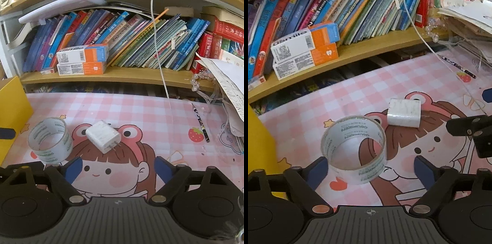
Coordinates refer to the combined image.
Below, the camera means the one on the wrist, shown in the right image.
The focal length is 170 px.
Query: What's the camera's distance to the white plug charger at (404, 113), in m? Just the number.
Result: 0.251
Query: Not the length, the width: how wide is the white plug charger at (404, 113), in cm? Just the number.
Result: 5.0
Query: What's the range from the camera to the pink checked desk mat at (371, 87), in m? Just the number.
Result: 0.340
